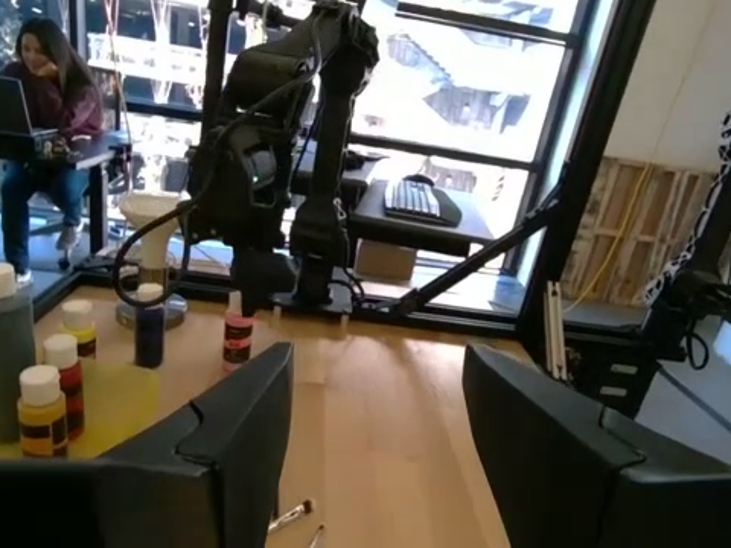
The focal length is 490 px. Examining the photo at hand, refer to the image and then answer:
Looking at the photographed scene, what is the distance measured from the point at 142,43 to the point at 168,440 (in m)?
3.489

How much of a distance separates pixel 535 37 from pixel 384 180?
2.402 metres

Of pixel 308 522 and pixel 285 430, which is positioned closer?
pixel 285 430

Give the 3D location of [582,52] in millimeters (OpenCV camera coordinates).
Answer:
(1428, -1465, 3352)

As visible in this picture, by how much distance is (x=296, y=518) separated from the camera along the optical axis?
1.356 feet

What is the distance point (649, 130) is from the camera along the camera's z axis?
129.34 inches

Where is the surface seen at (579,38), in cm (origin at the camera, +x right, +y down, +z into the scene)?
(139.7, -154.4, 332.6)

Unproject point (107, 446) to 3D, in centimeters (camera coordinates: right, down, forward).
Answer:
(-24.3, 16.3, 44.5)

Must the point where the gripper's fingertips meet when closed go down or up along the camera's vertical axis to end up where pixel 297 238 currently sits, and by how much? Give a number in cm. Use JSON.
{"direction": "up", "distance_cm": 7.4}

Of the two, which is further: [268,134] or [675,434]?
[675,434]

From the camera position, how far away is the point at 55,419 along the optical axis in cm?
37.7

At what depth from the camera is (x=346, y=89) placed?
66.8 centimetres

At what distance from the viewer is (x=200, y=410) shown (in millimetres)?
71

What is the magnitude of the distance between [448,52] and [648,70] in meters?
1.222

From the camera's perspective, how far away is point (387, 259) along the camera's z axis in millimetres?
2331

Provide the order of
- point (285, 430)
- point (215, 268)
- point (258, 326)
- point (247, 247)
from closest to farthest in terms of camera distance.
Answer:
1. point (285, 430)
2. point (247, 247)
3. point (258, 326)
4. point (215, 268)

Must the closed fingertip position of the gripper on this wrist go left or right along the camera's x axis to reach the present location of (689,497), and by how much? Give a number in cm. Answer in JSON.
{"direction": "right", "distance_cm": 2.9}

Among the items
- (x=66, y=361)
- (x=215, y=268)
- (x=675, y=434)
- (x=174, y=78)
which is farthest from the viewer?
(x=174, y=78)

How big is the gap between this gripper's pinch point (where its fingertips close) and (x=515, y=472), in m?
0.037

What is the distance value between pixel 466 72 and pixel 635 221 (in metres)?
1.541

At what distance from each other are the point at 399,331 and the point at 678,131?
3.339m

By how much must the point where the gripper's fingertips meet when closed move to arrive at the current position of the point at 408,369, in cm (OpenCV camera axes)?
(5.6, 11.2, 57.9)

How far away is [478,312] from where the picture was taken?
0.862m

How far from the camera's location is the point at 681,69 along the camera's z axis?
10.393 feet

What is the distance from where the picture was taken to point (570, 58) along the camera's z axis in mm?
3366

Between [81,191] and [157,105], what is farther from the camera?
[157,105]

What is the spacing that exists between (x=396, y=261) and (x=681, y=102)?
2302mm
